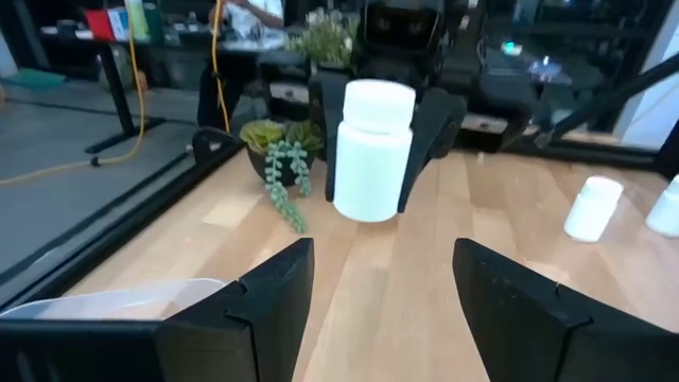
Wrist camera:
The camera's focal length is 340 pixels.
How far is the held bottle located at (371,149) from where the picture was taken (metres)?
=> 0.176
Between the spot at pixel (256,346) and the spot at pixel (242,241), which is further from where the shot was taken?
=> spot at pixel (242,241)
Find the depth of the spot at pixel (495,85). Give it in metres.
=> 0.229
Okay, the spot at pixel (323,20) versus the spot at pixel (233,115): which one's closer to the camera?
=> spot at pixel (323,20)
